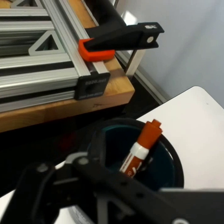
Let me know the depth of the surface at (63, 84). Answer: approx. 23.9 centimetres
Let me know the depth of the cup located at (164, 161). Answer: approx. 22.6 centimetres
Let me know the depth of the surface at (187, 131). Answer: approx. 37.4 centimetres
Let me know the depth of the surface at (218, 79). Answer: approx. 113.4 centimetres
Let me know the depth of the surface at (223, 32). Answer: approx. 102.2 centimetres
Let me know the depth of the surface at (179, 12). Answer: approx. 115.3 centimetres
